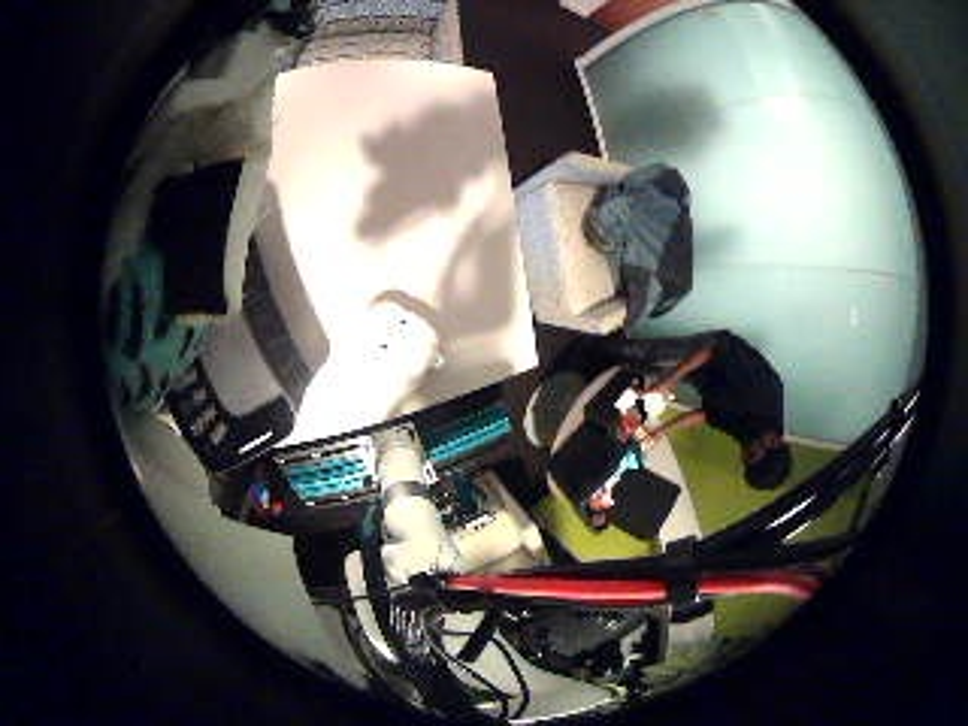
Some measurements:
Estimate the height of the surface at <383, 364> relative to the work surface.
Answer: about 8.0 cm
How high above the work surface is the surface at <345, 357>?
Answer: about 0.0 cm
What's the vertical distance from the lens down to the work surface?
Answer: about 44.0 cm
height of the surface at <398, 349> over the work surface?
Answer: about 8.7 cm
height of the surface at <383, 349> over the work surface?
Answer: about 8.4 cm
